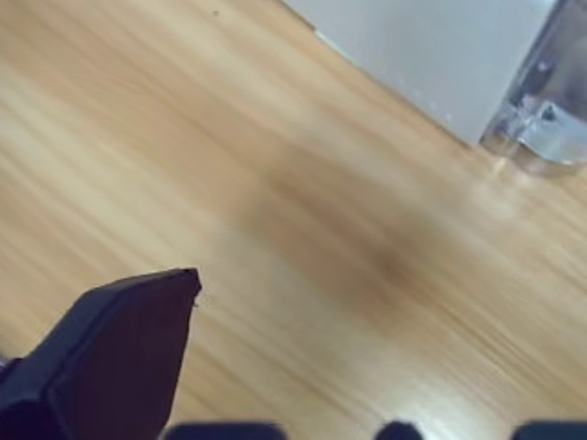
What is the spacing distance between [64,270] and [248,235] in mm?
107

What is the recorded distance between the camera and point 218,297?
332mm

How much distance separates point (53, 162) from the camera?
36.4 centimetres

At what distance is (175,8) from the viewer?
383 millimetres

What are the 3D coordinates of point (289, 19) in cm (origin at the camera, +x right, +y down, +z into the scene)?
(0.0, -12.6, 37.4)

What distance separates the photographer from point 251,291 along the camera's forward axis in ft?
1.086

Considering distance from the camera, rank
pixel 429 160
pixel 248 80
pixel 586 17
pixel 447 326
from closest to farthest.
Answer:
pixel 586 17 → pixel 447 326 → pixel 429 160 → pixel 248 80

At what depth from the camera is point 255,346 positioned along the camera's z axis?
0.322 meters

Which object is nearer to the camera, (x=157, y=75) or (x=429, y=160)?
(x=429, y=160)

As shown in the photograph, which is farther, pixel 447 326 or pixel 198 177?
pixel 198 177

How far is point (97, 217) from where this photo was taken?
1.157 ft

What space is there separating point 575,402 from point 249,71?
0.288m

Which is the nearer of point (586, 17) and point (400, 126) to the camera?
point (586, 17)

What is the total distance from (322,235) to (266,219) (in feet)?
0.116

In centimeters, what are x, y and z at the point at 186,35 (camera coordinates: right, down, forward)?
(-6.4, -11.3, 37.8)

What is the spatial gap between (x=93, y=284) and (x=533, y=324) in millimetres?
264

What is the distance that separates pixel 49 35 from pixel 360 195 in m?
0.215

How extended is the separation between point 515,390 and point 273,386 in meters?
0.145

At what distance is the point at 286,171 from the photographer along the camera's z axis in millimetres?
348

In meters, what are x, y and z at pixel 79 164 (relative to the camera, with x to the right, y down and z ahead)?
(-0.125, -0.031, 0.362)

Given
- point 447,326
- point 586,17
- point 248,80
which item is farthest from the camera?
point 248,80

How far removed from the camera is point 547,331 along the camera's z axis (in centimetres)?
30.4

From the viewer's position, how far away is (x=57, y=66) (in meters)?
0.380
